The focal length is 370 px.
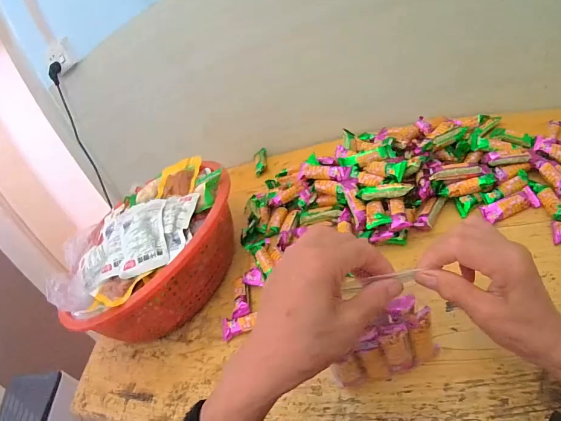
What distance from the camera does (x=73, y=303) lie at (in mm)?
491

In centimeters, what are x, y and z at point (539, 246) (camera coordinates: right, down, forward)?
(32.1, 3.5, 38.3)

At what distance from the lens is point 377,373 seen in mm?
330

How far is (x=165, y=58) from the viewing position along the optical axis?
0.792 metres

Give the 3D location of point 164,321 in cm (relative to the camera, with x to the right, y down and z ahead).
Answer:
(-17.0, 14.9, 49.9)

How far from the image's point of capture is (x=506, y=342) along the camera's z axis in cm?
22.6

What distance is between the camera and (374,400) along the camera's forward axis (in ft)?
1.080

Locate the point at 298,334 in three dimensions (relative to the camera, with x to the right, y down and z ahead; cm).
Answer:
(1.0, 7.7, 22.3)

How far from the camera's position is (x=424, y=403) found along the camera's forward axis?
30.5 cm

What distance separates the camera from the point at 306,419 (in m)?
0.344

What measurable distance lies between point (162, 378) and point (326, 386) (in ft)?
0.867

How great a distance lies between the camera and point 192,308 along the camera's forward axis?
534 millimetres

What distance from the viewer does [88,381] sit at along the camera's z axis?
1.848ft
